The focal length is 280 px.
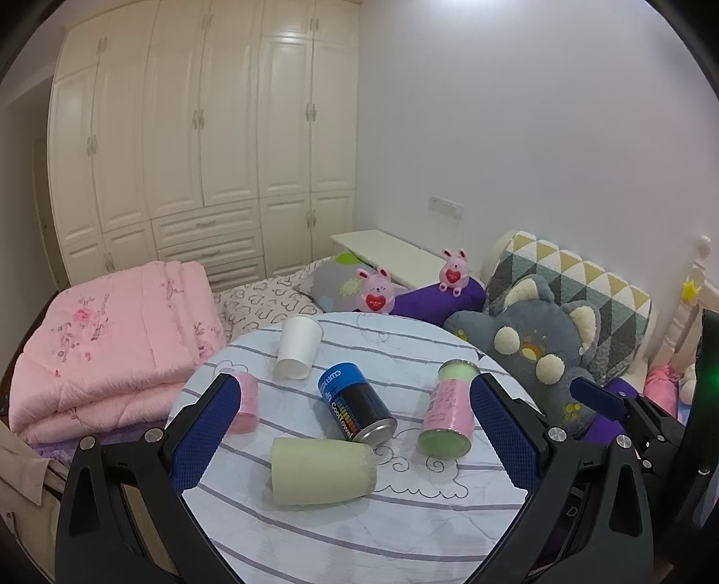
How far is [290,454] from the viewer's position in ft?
0.758

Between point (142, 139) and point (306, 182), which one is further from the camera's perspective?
point (306, 182)

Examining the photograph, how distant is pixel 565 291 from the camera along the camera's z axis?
0.746m

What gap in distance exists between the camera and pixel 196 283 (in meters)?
1.165

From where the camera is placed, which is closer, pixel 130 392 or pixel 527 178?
pixel 130 392

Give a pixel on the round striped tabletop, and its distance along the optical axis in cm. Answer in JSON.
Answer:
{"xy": [360, 530], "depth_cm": 21.2}

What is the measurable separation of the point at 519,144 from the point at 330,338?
3.705 feet

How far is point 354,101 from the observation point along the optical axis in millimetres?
1742

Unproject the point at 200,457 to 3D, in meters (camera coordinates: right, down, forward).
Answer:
(-0.051, 0.054, 0.071)

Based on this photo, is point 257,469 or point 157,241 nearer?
point 257,469

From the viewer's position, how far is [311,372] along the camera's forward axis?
42.6cm

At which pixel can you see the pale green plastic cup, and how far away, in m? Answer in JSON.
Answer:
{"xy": [322, 471], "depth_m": 0.225}

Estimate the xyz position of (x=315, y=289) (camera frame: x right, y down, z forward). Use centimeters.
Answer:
(-18.9, -3.2, 141.0)

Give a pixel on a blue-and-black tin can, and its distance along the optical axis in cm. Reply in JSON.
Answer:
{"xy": [357, 404], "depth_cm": 30.9}

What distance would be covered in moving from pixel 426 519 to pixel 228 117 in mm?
2019

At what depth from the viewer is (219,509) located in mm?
214

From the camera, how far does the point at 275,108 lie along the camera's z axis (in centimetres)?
150.7

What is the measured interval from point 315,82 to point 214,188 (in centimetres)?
104.0

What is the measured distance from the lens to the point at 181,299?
99.6 centimetres

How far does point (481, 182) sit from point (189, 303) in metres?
1.420
